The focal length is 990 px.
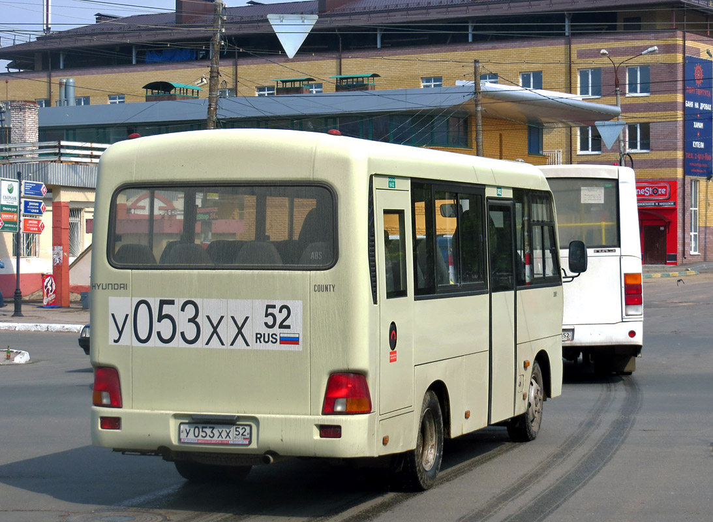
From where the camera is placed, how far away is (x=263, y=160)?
669cm

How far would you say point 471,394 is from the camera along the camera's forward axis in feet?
26.8

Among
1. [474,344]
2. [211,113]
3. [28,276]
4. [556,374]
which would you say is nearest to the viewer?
[474,344]

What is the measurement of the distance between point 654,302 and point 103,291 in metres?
26.9

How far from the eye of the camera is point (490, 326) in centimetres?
855

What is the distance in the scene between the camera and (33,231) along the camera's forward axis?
97.1 feet

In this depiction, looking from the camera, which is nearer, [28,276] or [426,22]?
[28,276]

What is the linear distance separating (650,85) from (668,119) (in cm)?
235

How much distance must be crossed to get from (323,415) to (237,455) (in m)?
0.68

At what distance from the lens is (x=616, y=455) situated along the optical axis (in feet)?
28.9

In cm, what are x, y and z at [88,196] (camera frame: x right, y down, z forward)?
(-950, -228, 3500)

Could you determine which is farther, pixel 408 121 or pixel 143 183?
pixel 408 121

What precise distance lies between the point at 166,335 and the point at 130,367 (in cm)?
34

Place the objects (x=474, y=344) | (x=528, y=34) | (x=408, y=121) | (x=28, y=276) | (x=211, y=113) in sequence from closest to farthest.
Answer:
1. (x=474, y=344)
2. (x=211, y=113)
3. (x=28, y=276)
4. (x=408, y=121)
5. (x=528, y=34)

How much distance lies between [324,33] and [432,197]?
61467 mm

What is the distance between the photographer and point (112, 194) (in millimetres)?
7070

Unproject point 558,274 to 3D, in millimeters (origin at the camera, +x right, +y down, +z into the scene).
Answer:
(2160, 143, 10586)

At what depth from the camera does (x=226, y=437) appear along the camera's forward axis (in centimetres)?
654

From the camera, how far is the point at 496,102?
44.3 meters

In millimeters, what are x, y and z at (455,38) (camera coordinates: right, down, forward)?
(6550, -14674, 65250)

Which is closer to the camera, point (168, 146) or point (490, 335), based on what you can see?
point (168, 146)

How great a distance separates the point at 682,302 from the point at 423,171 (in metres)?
25.6

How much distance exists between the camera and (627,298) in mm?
13969
